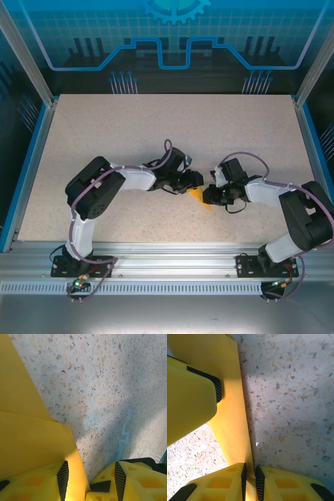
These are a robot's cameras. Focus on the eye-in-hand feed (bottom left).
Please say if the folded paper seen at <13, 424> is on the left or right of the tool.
left

